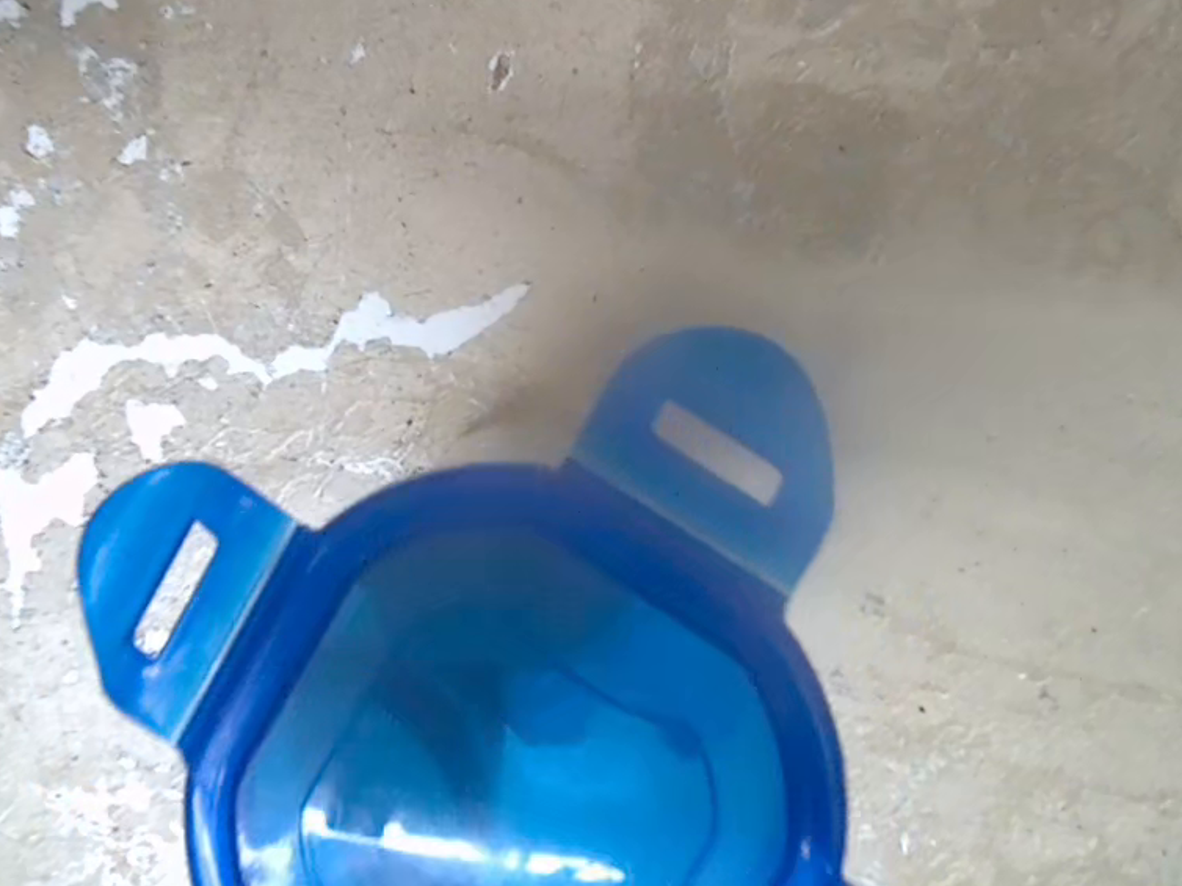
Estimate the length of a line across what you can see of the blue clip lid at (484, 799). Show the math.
True span ≈ 8.5 cm
Edges: (188, 866), (832, 722)
Span in pixels = √((832 - 188)² + (866 - 722)²) = 660 px
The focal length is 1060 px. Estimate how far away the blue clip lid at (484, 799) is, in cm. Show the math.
Depth = focal length × true span / span in pixels = 1060 × 8.5 / 660 = 13.7 cm
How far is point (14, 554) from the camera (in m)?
0.29
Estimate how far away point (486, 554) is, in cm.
13.5
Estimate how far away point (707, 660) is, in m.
0.14
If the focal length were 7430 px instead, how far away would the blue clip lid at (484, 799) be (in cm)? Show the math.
Depth = focal length × true span / span in pixels = 7430 × 8.5 / 660 = 95.7 cm
